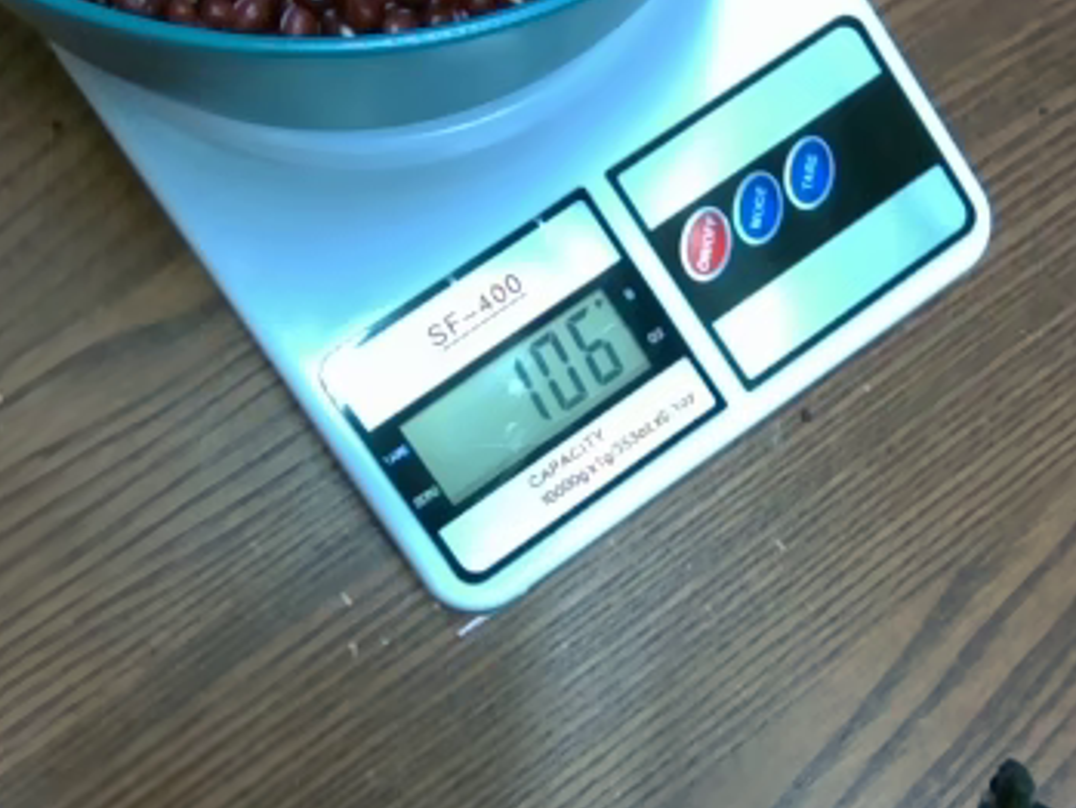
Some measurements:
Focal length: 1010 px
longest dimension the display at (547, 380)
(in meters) 0.052
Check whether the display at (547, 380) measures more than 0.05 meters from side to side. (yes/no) no
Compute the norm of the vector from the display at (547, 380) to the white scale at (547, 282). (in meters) 0.021
